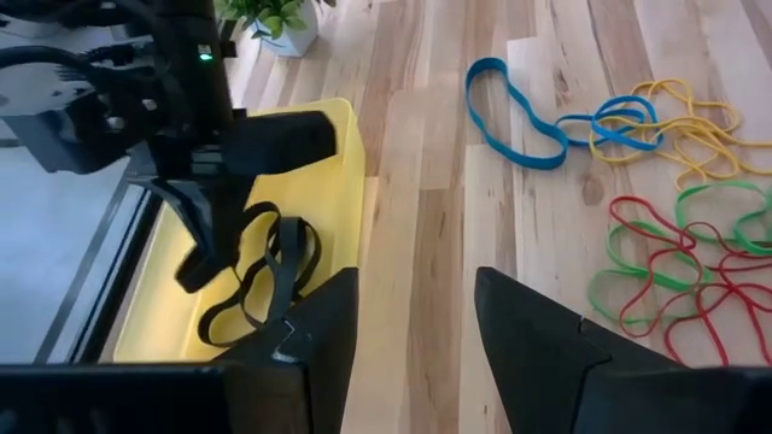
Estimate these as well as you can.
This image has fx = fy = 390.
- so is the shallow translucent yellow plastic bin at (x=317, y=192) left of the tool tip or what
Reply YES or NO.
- YES.
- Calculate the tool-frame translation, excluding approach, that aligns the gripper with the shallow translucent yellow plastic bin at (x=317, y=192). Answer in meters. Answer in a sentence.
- It's 0.087m left and 0.059m down.
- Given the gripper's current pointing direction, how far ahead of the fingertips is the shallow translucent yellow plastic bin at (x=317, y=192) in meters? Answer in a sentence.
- It's 0.306m.
